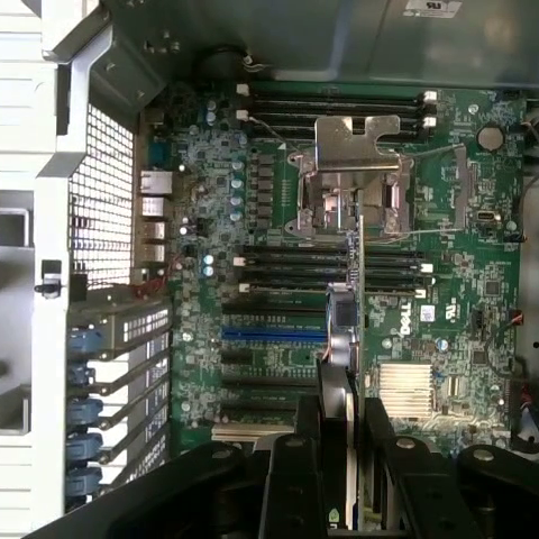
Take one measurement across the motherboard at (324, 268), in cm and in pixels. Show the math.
Physical size ~ 28.3 cm
Endpoints: (170, 268), (518, 268)
Size in the image = 518 - 170 = 348 px
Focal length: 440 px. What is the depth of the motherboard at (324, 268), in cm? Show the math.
Distance from the camera = focal length * physical size / size in the image = 440 * 28.3 / 348 = 35.8 cm
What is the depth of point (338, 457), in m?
0.13
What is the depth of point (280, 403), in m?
0.36
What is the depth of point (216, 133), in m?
0.36
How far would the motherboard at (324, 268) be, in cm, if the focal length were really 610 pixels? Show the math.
Distance from the camera = focal length * physical size / size in the image = 610 * 28.3 / 348 = 49.6 cm
